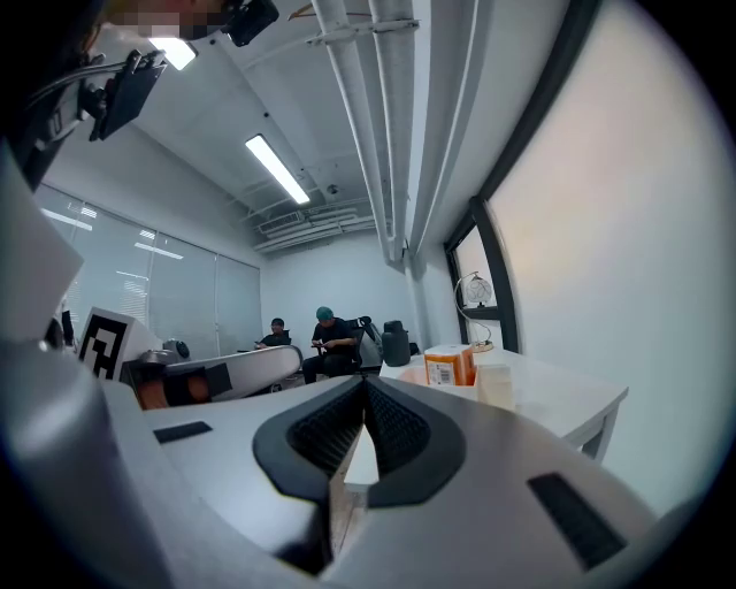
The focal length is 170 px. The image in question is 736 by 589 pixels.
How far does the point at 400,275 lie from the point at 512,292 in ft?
7.494

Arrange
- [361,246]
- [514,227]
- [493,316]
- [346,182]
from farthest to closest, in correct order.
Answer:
1. [361,246]
2. [346,182]
3. [493,316]
4. [514,227]

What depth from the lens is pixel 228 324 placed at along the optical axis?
2494mm

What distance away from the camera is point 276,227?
2964 millimetres

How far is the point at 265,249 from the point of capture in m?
3.327

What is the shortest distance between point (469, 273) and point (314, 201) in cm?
303.7

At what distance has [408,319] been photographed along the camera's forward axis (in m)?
3.116

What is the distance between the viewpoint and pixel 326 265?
347.2cm

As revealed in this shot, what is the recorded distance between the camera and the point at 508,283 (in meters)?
1.046

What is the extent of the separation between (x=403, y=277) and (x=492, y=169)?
97.31 inches

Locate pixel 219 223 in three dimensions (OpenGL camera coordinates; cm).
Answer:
(-270.2, 126.2, -244.3)

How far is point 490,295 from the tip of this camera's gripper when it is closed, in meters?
0.928

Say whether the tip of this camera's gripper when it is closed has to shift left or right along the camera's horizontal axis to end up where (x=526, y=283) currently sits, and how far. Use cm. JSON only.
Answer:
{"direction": "right", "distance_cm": 100.6}

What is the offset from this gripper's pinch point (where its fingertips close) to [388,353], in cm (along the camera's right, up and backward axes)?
(10.3, -24.4, -72.2)

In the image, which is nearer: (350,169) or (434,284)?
(434,284)

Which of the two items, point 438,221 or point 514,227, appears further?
point 438,221

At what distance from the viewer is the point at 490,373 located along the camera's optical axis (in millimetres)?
290

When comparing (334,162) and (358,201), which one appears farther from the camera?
(358,201)

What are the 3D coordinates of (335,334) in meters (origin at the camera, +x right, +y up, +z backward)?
(-0.421, -0.514, -2.139)

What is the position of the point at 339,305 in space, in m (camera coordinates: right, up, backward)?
(-0.553, -0.229, -3.300)

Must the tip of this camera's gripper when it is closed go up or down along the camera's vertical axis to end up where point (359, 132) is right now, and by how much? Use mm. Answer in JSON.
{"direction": "up", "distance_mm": 950}

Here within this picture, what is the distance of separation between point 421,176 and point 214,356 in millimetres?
3516

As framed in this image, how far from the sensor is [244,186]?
2.398 meters

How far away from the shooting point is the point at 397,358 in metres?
0.810

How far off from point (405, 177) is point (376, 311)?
2383 mm

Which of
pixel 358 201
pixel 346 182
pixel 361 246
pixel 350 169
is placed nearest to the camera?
pixel 350 169

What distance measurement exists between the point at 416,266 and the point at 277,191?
2.893 meters
